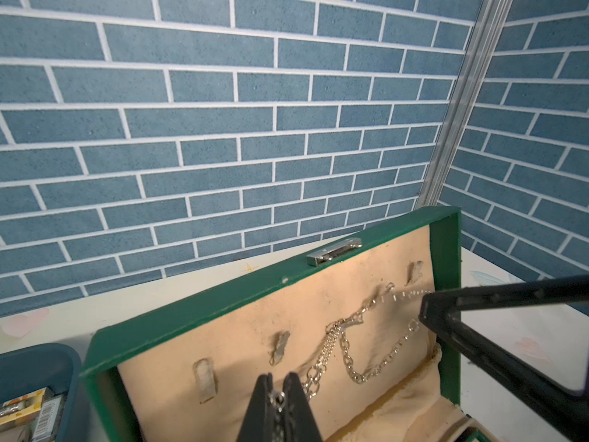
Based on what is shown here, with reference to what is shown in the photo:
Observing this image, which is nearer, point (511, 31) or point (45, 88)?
point (45, 88)

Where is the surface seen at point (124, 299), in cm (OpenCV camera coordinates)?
(-27.0, 11.6, 36.7)

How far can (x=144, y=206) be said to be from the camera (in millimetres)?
364

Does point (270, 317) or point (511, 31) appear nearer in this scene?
point (270, 317)

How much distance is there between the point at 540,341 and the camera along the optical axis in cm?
36.3

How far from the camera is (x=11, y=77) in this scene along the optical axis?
24.7 cm

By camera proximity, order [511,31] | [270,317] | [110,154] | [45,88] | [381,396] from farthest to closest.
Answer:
[511,31] → [110,154] → [45,88] → [381,396] → [270,317]

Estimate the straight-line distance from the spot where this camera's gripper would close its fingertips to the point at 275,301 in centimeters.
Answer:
3.0

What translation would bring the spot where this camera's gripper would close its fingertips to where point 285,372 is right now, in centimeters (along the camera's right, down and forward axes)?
(0.2, 1.5, 2.9)

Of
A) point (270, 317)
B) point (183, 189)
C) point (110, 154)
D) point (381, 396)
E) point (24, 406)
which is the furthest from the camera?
point (183, 189)

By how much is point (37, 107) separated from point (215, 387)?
14.14 inches

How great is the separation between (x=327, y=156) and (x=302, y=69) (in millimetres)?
146

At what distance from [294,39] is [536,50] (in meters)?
0.416

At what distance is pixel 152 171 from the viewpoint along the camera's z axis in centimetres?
35.0

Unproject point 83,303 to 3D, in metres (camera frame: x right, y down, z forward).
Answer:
(-0.328, 0.119, 0.354)

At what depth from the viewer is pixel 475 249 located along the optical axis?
1.914ft

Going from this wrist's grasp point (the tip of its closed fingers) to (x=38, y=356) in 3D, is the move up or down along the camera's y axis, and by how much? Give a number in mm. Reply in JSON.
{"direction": "down", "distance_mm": 71}

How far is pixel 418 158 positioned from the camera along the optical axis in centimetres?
60.6

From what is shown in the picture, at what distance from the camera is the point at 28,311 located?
0.338 metres

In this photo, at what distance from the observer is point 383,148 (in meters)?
0.542

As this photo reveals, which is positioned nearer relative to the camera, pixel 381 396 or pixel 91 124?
pixel 381 396

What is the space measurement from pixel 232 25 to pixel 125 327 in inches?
14.47

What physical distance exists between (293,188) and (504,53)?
447 mm

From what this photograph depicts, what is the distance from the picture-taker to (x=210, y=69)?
0.337 meters

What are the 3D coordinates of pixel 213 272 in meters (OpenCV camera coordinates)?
(-0.148, 0.089, 0.433)

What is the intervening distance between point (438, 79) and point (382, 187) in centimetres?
21.8

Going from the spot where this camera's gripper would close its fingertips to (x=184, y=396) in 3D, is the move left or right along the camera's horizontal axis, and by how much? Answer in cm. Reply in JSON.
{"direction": "left", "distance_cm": 3.6}
